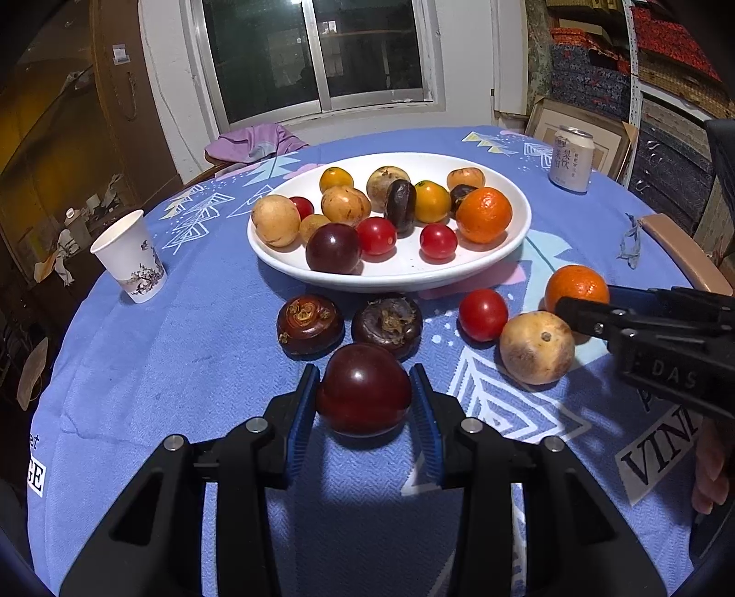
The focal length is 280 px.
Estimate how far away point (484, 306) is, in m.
0.148
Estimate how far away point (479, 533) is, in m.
0.040
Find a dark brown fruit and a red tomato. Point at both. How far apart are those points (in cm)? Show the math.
Dark brown fruit: at (310, 324), depth ≈ 16.1 cm
Red tomato: at (483, 309), depth ≈ 14.8 cm
Gap across the image ≈ 9.8 cm
Depth gap = 16.1 - 14.8 = 1.3 cm
Straight-line distance = √(gap across the image² + depth gap²) = √(9.8² + 1.3²) = 9.9 cm
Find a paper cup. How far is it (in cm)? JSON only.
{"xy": [123, 247], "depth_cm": 19.5}
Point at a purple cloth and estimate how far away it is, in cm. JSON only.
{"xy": [251, 143], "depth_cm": 89.7}
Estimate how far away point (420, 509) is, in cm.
10.0
